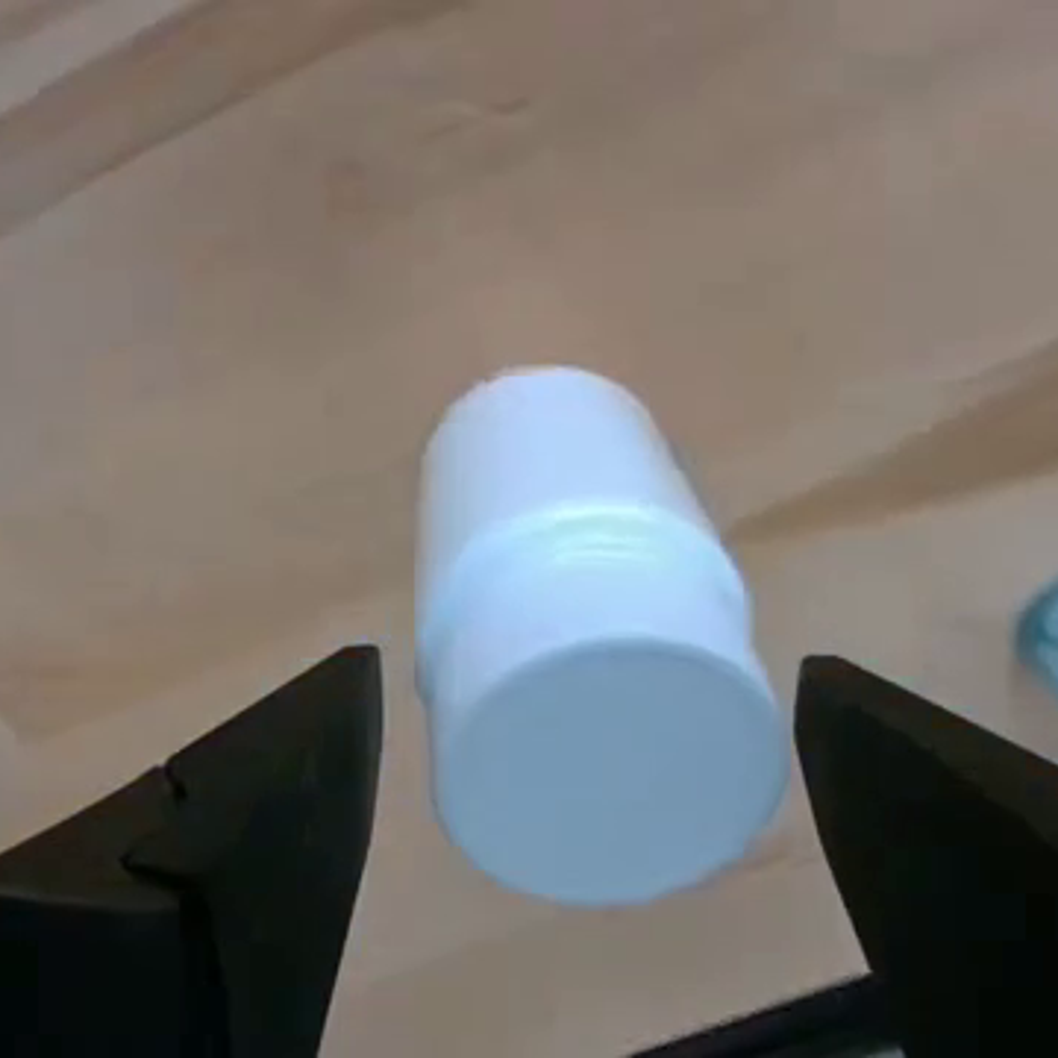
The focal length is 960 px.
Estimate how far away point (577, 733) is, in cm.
9.6
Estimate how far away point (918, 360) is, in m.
0.159
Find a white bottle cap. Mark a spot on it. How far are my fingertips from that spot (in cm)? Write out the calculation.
Where the fingertips would meet: at (603, 702), depth ≈ 11.0 cm
White bottle cap: at (609, 733), depth ≈ 9.6 cm
Ahead = object depth − fingertip depth = 9.6 − 11.0 = -1.4 cm
Right of the fingertips ≈ -0.1 cm
Down from the fingertips ≈ 0.1 cm
Distance = √(ahead² + right² + down²) = √((-1.4)² + (-0.1)² + 0.1²) = 1.4 cm
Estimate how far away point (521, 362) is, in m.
0.153
